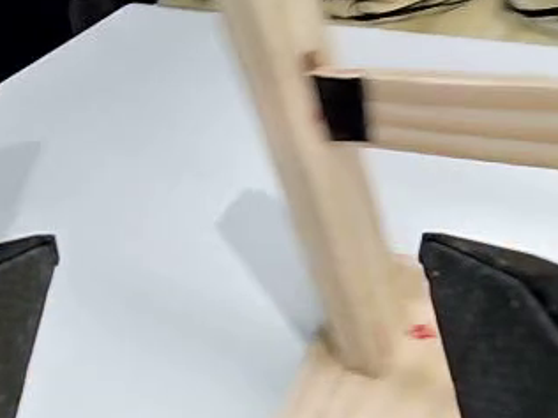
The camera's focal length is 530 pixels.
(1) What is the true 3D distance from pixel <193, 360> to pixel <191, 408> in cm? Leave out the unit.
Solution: 2.5
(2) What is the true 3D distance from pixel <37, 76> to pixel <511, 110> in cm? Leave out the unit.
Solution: 52.6
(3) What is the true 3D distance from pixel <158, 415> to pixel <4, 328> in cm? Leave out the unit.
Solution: 18.1
